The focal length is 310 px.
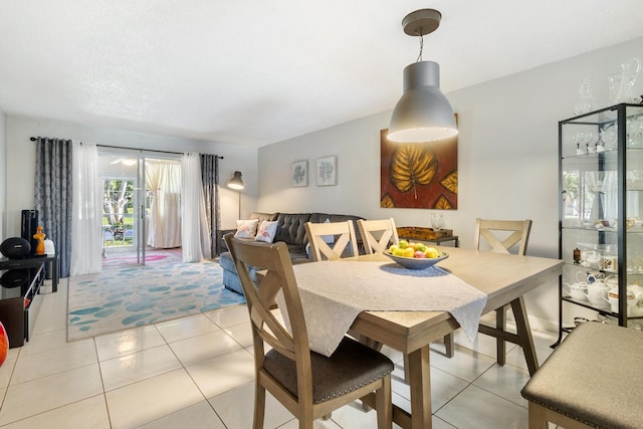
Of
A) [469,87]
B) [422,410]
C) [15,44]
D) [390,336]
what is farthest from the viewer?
[469,87]

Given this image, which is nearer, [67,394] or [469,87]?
[67,394]

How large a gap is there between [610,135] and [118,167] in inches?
270

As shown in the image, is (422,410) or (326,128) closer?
(422,410)

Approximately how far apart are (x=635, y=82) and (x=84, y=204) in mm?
6431

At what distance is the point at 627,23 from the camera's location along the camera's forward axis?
6.72 feet

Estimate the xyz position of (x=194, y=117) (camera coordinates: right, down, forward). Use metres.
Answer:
(-1.77, -1.36, 4.27)

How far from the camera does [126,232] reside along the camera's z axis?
20.4 feet

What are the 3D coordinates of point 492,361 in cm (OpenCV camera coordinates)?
(121, 104, 217)

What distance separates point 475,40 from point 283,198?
4138 millimetres

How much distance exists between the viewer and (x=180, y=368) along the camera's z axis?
210cm

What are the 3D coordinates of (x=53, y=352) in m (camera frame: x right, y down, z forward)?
(-2.00, 1.03, 2.29)

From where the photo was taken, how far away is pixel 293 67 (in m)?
2.71

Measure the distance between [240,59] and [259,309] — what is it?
221cm

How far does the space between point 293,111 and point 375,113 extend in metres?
1.06

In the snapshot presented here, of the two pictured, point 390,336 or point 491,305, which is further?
point 491,305

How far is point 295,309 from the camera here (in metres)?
0.98

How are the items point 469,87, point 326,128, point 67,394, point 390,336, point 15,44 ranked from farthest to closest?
point 326,128, point 469,87, point 15,44, point 67,394, point 390,336

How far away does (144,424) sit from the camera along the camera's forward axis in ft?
5.12

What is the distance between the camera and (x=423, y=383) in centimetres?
114

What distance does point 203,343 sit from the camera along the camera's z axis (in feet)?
8.08

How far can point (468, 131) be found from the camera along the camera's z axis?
3113 millimetres

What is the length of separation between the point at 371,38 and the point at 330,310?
199 cm
